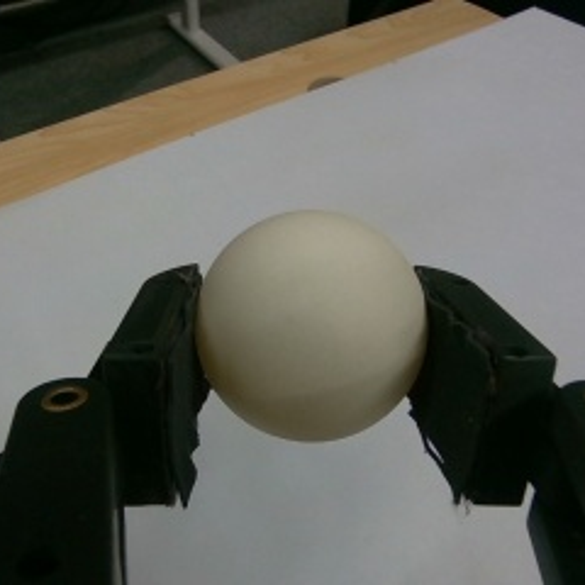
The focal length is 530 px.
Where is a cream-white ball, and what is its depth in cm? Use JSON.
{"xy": [310, 325], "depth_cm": 7.2}
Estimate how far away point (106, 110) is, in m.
0.43
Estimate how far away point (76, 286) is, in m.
0.28
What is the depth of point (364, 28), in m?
0.53
